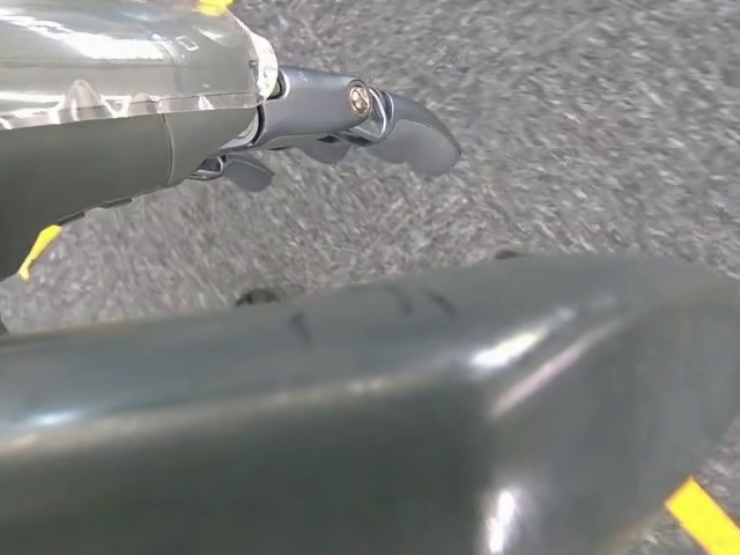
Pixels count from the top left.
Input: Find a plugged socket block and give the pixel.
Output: I can't answer that: there isn't a plugged socket block in the photo.
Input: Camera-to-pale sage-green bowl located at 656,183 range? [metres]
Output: I can't spot any pale sage-green bowl.
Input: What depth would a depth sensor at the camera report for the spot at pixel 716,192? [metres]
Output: 0.240 meters
